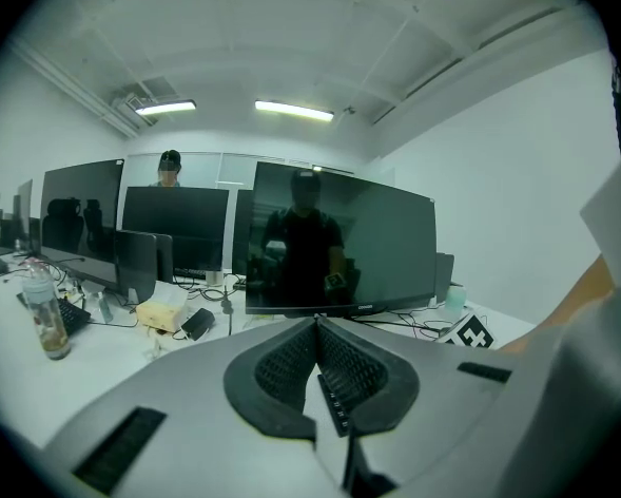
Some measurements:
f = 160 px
Depth check: is pixel [426, 339] in front of pixel [361, 361] from the camera's point of view? Return a boolean. Answer: false
Pixel [269, 156] is how far from the camera? In meters, please. No need to be exact. Answer: about 2.89 m
Range to pixel [381, 319]? In meters, please. No need to be exact. Answer: about 0.56 m
